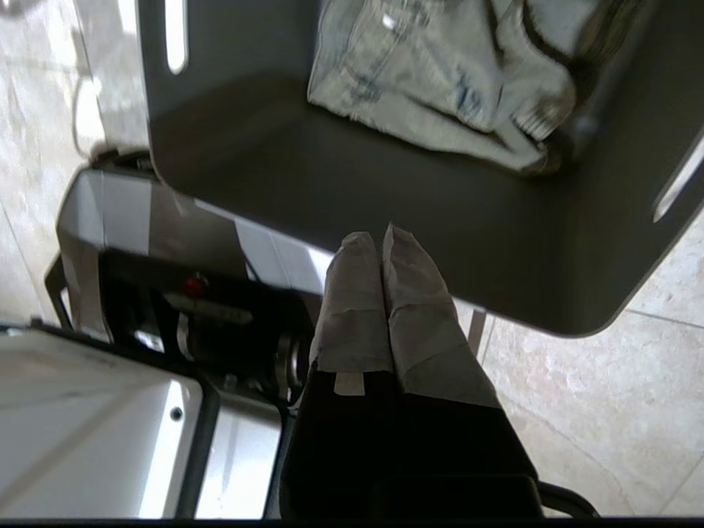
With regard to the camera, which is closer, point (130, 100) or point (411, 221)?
point (411, 221)

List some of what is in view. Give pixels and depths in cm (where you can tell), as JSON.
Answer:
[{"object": "basket", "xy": [380, 184], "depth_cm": 48.3}, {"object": "clothes", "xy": [426, 81]}]

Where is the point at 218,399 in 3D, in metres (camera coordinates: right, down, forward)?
(-0.111, 0.111, 0.385)

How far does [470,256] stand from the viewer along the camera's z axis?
0.410 metres

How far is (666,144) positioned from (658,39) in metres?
0.143

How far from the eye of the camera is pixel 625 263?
0.329 m

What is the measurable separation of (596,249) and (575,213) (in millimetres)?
90

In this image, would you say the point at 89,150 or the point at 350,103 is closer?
the point at 350,103

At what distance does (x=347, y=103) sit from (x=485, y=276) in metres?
0.273

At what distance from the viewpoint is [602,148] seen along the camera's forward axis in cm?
46.8

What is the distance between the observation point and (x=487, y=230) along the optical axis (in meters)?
0.446

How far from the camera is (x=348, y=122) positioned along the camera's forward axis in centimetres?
56.4

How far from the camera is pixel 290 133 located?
0.530 m

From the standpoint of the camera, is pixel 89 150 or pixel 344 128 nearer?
pixel 344 128

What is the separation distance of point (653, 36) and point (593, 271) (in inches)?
8.94

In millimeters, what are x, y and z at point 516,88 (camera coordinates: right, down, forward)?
(162, -174, 468)

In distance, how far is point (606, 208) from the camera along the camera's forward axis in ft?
1.312

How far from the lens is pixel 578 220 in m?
0.446
